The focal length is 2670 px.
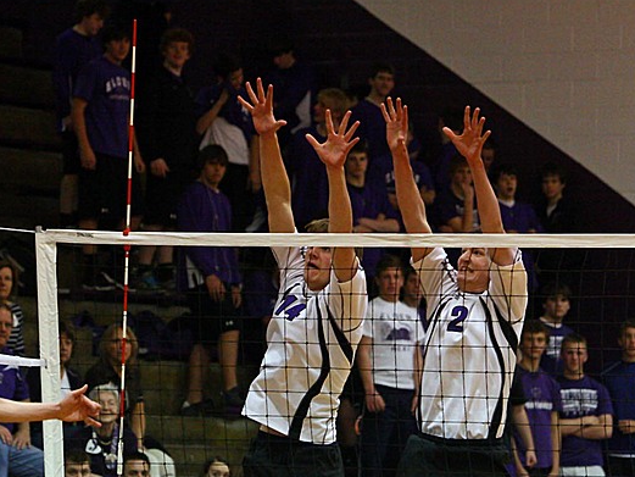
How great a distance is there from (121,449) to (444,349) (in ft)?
5.79

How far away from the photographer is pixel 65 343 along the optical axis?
18.0 meters

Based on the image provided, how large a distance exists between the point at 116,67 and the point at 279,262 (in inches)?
333

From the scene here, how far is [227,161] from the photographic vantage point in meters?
21.8

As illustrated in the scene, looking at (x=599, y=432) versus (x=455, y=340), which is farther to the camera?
(x=599, y=432)

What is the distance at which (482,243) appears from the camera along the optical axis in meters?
12.8

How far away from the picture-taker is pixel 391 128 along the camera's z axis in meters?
13.6

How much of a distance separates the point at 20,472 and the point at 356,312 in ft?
16.8

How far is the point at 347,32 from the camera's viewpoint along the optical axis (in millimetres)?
24524

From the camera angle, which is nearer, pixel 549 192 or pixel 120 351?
pixel 120 351

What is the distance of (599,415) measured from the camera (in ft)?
63.7

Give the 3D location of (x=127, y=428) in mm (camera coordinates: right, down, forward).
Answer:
(-1304, 1304, 18273)

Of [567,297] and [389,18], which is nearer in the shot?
[567,297]

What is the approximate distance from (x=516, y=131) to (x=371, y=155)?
1.35 m

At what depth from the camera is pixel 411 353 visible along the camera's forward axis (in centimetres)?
1907

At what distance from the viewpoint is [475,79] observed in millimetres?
23700

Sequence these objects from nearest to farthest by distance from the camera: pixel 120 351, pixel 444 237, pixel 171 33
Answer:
pixel 444 237 → pixel 120 351 → pixel 171 33

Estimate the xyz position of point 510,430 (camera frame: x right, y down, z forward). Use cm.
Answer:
(135, 134, 1871)

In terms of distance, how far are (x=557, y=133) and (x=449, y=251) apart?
6.75ft

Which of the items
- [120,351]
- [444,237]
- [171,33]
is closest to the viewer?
[444,237]

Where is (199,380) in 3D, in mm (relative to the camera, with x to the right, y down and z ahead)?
(-891, 1066, 20093)

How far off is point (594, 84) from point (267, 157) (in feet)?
31.8

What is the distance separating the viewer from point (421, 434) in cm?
1312
